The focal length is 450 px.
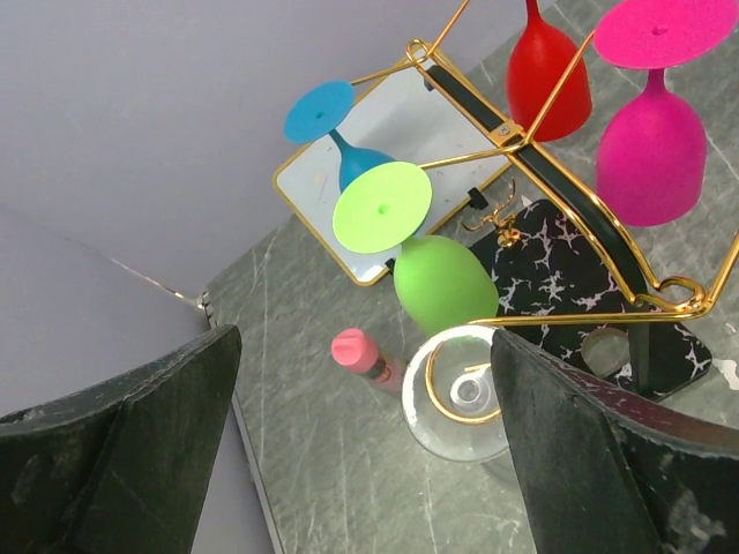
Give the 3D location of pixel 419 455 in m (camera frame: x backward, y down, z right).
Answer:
(-0.515, 0.200, 0.059)

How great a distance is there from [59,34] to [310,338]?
47.4cm

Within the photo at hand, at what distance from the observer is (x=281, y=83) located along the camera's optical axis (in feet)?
2.115

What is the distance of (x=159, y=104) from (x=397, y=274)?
1.428 feet

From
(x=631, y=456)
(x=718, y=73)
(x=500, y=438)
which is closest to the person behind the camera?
(x=631, y=456)

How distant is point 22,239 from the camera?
1.875 feet

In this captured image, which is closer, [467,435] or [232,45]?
[467,435]

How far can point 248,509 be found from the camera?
1.933ft

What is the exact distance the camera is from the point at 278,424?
623 millimetres

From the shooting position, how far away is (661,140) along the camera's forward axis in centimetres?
32.6

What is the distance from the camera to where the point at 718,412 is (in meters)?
0.407

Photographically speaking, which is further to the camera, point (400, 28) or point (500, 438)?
point (400, 28)

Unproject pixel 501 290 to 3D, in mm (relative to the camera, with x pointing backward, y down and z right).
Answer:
(-538, 12, 159)

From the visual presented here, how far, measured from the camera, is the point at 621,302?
0.469 metres

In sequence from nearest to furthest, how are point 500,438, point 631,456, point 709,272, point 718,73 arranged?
point 631,456
point 500,438
point 709,272
point 718,73

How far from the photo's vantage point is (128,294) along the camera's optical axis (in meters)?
0.685

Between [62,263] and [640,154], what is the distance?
0.679m

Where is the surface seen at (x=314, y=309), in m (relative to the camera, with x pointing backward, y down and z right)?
(-0.686, 0.045, -0.081)

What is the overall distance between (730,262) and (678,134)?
6.79 inches

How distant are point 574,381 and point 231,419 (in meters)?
0.651

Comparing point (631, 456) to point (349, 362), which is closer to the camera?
point (631, 456)

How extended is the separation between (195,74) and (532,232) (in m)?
0.478

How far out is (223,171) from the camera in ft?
2.288
